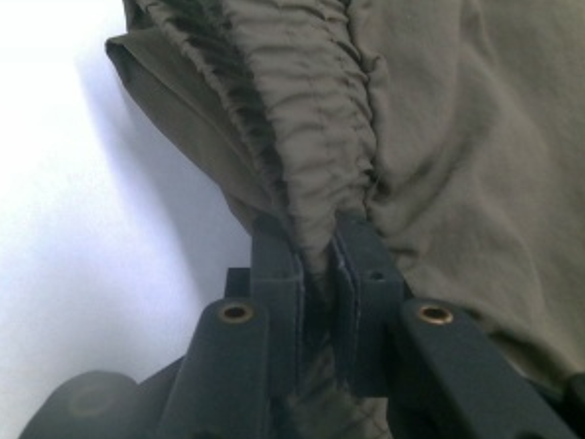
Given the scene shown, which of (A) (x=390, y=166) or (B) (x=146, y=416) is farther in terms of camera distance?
(A) (x=390, y=166)

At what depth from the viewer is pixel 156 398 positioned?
58 millimetres

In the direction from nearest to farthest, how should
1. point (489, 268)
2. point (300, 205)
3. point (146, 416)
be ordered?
point (146, 416) → point (300, 205) → point (489, 268)

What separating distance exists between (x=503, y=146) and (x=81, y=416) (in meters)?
0.139

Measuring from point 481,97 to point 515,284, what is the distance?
7.0 centimetres

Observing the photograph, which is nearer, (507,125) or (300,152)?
(300,152)

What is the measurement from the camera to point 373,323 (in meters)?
0.076

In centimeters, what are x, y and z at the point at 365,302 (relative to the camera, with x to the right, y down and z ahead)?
(1.3, 1.4, 7.5)

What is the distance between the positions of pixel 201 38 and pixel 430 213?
76mm

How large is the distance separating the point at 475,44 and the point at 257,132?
0.391 ft

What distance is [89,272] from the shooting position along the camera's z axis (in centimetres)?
11.4

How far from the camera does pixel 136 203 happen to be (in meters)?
0.126

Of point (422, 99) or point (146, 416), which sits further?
point (422, 99)

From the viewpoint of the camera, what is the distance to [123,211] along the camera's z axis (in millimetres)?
124

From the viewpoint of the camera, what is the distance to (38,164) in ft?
0.403

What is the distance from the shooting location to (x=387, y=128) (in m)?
0.123

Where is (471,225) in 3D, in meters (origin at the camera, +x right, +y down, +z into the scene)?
(0.049, 0.002, 0.120)

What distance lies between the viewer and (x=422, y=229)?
120mm

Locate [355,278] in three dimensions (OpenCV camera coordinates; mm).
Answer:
(11, 11, 77)

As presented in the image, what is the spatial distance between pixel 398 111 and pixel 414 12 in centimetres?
4.4

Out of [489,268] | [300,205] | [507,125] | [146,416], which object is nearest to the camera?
[146,416]

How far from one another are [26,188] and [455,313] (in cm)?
11.6

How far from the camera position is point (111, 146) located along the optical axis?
0.132 metres
